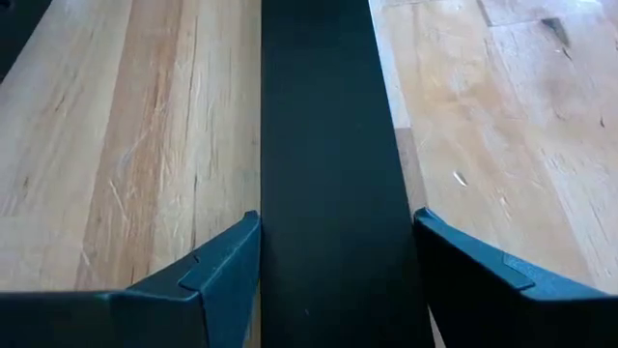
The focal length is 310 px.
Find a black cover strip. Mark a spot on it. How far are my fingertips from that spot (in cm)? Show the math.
Where the fingertips would meet: pixel (339, 228), depth: about 10.9 cm
Black cover strip: pixel (342, 295), depth: about 8.2 cm
Forward = object depth - fingertip depth = 8.2 - 10.9 = -2.7 cm
Right of the fingertips: about -0.2 cm
Down from the fingertips: about 1.3 cm
Straight-line distance = sqrt(forward^2 + right^2 + down^2) = sqrt((-2.7)^2 + (-0.2)^2 + 1.3^2) = 3.0 cm
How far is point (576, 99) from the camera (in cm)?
10.1
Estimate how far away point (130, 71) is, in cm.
12.6
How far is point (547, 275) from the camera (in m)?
0.07
